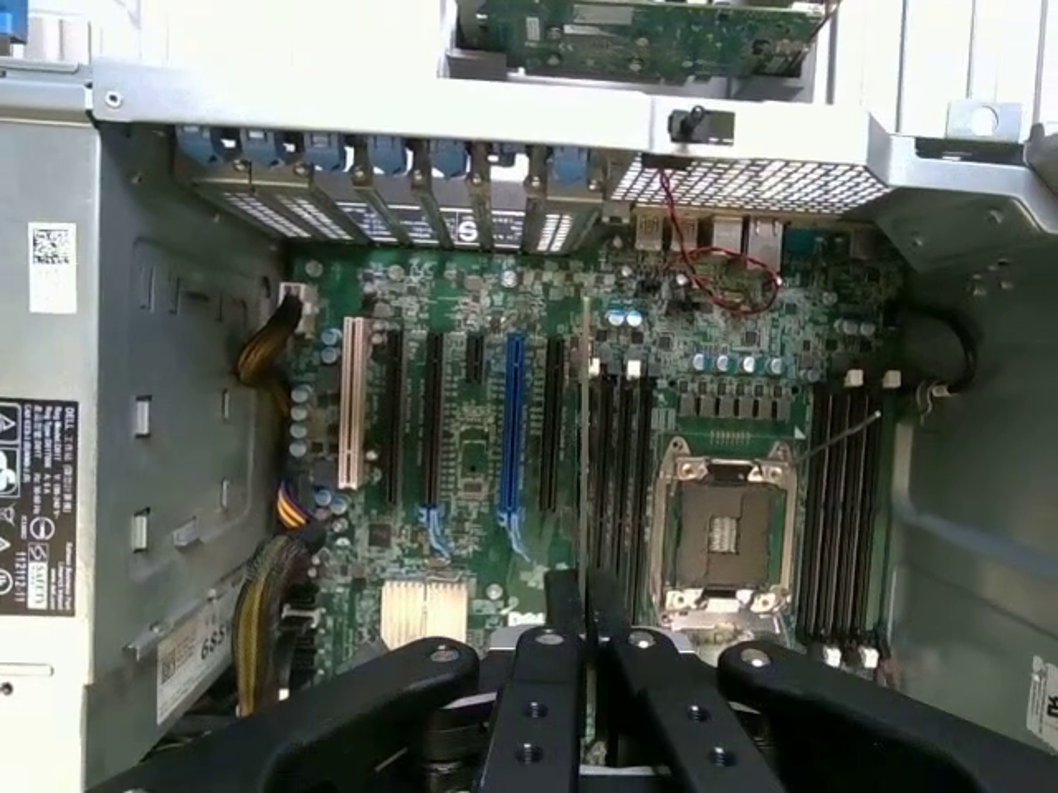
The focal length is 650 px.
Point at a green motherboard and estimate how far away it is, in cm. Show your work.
Position in the image: (490, 346)
Edge pixels: (286, 462), (809, 440)
Size in the image = sqrt((809 - 286)^2 + (462 - 440)^2) = 523 px
Real size: about 27.8 cm
Distance = focal length * real size / size in the image = 650 * 27.8 / 523 = 34.6 cm
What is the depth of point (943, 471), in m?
0.32
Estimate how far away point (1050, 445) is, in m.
0.26
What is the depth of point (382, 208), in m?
0.26
